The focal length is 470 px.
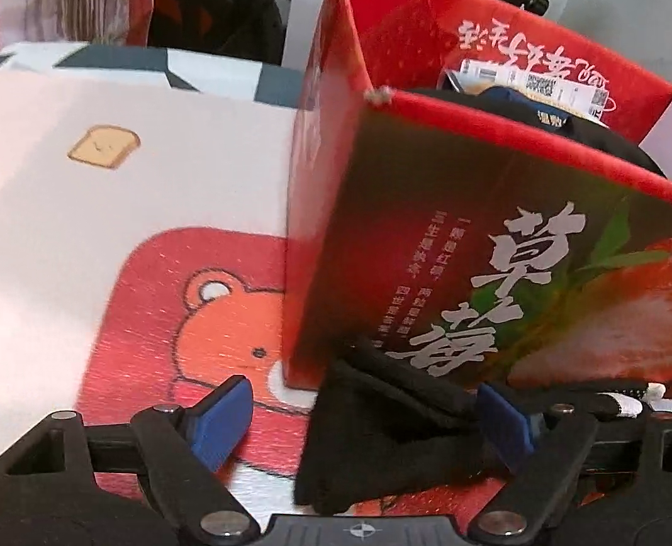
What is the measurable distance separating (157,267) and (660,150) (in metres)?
0.389

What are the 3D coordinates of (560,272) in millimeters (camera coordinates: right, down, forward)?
(72, 0, 139)

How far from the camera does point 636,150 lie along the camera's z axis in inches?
11.04

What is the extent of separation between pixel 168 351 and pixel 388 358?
3.69 inches

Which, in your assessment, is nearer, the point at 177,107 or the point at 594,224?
the point at 594,224

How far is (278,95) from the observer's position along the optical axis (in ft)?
1.208

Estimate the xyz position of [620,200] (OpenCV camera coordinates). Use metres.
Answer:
(0.082, -0.021, 0.117)

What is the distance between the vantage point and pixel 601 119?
330 millimetres

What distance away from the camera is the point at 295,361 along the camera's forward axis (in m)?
0.173

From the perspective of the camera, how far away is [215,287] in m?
0.216

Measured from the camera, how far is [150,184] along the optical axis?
9.98 inches

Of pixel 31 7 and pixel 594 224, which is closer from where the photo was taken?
pixel 594 224

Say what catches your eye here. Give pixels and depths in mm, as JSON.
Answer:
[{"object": "red strawberry box", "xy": [499, 252], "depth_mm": 132}, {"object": "black sock", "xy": [374, 447], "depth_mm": 146}]

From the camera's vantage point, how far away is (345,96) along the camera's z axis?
0.120m

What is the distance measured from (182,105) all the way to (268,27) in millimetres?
554

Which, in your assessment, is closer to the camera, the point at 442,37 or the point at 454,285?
the point at 454,285

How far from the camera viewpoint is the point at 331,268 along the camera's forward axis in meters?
0.136

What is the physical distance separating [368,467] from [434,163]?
0.092 m
